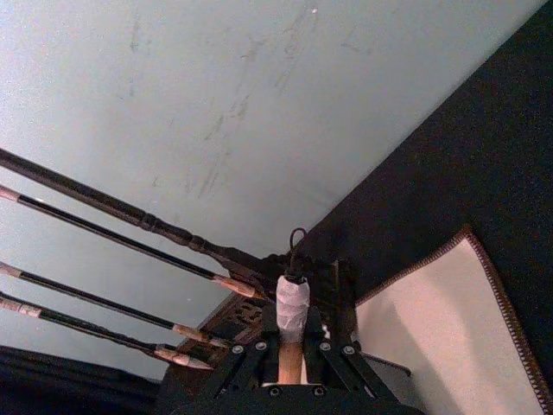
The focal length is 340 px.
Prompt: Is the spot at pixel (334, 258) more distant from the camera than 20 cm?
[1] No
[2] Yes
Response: 2

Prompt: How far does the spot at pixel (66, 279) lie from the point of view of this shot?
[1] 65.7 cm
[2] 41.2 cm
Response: 1

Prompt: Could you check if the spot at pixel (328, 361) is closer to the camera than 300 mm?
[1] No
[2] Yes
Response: 2

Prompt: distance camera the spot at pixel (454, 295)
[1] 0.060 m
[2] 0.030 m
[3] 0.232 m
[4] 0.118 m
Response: 3

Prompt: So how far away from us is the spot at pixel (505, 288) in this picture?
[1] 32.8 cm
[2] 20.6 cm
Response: 2

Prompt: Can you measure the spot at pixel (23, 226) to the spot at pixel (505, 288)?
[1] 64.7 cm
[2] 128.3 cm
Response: 1

